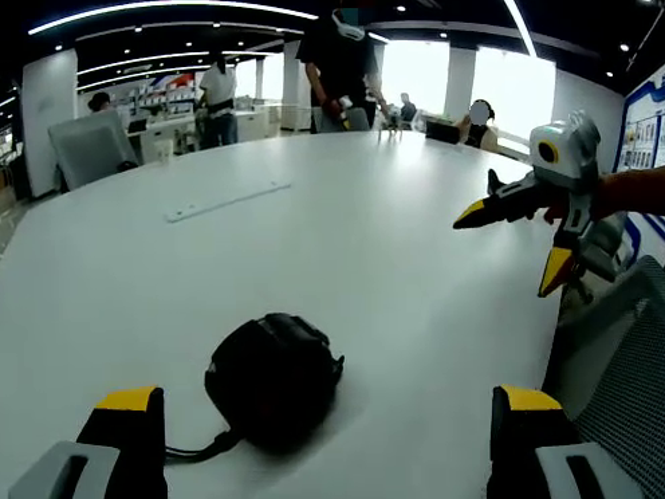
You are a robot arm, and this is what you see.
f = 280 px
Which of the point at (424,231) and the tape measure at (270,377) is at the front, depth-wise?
Closer: the tape measure at (270,377)
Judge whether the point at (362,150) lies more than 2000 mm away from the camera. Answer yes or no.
no
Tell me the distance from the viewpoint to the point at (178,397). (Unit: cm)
19 cm.
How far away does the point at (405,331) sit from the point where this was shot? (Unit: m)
About 0.28 m.
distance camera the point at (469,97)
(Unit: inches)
Looks like 165 in.
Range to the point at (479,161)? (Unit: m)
1.20 m, roughly.
